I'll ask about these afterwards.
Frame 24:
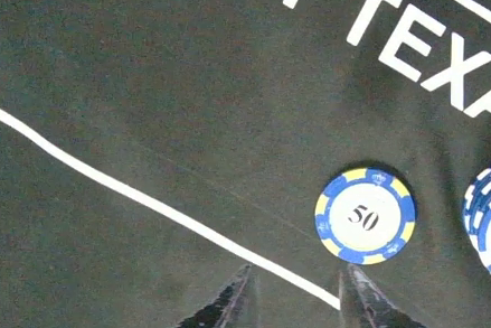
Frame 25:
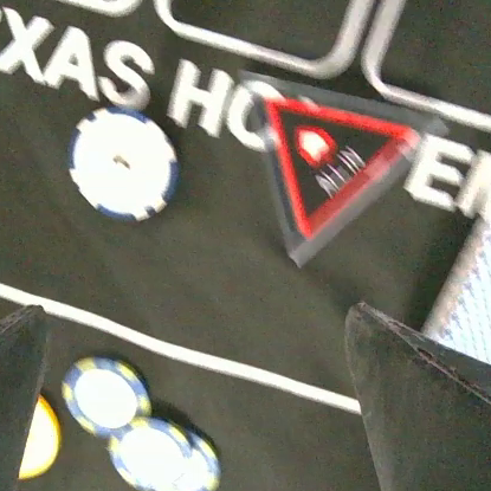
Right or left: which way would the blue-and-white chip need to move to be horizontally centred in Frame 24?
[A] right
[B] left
B
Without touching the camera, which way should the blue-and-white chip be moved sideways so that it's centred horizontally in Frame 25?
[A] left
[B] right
B
